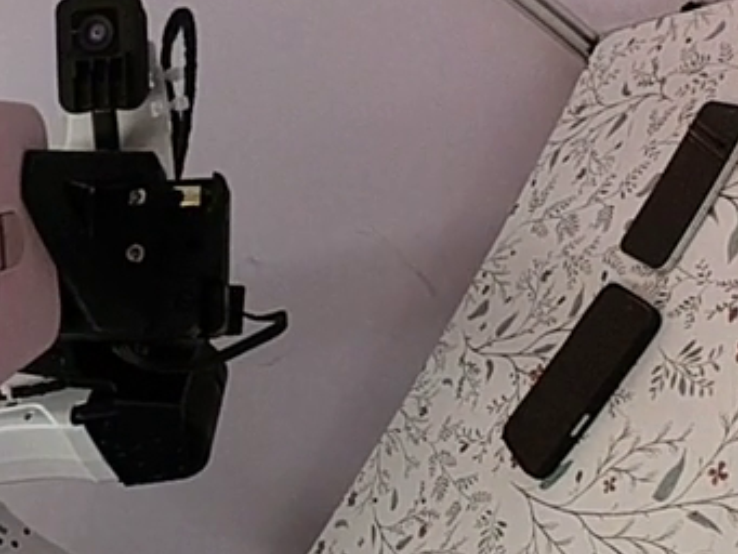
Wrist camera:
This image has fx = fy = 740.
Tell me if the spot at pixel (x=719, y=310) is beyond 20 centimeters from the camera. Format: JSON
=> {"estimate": true}
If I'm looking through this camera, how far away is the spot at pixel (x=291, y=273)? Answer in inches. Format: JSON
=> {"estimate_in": 31.2}
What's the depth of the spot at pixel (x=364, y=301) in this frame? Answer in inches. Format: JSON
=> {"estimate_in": 32.4}
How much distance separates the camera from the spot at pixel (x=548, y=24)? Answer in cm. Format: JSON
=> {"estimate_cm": 85.0}
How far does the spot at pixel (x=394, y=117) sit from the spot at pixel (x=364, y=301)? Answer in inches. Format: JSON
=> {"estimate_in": 8.2}
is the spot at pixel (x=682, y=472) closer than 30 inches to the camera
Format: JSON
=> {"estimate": true}
